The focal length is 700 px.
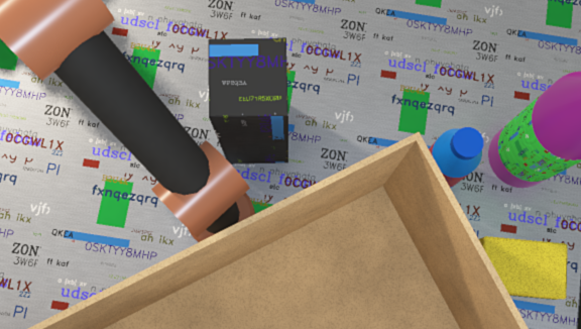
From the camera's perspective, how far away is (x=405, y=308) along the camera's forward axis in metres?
0.773

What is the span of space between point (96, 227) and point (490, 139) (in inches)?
18.16

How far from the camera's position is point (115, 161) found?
81.0 centimetres

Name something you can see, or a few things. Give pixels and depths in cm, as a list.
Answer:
- bottle (573,120): 60.3 cm
- sponge (529,266): 75.3 cm
- box (249,99): 61.8 cm

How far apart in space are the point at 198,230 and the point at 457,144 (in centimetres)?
26.3

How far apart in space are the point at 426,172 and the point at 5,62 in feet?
1.699

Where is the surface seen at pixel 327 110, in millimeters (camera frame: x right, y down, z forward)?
(43, -63, 823)

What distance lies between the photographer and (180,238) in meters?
0.792

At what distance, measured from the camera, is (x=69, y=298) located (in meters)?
0.778

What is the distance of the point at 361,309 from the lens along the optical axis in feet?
2.534

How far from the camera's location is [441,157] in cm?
70.6

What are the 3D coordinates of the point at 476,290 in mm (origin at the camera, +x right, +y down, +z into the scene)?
(168, 113, 628)

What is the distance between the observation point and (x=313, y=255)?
0.785 m

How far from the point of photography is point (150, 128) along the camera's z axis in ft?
1.712
